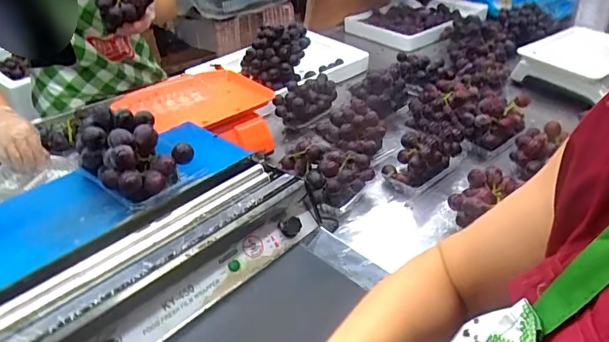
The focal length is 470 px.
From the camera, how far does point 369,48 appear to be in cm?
128.3

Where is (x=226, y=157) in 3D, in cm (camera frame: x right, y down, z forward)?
(-10.5, -1.8, 63.2)

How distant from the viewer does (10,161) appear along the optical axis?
88.7cm

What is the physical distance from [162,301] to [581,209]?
42.0cm

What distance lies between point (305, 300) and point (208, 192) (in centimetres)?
18.6

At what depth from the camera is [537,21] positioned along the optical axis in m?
1.271

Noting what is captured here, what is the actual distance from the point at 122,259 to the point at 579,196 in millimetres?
444

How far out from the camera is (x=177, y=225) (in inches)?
21.87

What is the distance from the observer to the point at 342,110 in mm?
941

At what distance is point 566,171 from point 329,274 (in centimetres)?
36.8

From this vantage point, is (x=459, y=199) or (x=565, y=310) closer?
(x=565, y=310)

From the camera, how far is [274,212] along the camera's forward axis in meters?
0.593

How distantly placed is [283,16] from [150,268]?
6.181 ft

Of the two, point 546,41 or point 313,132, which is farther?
point 546,41

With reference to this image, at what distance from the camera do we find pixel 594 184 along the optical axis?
206 millimetres

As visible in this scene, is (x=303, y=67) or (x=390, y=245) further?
(x=303, y=67)

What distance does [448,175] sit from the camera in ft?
2.842

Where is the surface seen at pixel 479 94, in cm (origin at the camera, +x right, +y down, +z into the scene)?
(39.1, -17.1, 104.1)

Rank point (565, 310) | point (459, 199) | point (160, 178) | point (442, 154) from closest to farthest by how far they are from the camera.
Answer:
point (565, 310)
point (160, 178)
point (459, 199)
point (442, 154)

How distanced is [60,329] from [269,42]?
79.8cm

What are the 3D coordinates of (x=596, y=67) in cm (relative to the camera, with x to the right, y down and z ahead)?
(70.3, -24.9, 112.1)

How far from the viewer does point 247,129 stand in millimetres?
936

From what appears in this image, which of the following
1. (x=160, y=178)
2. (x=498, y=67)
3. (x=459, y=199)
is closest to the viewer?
(x=160, y=178)
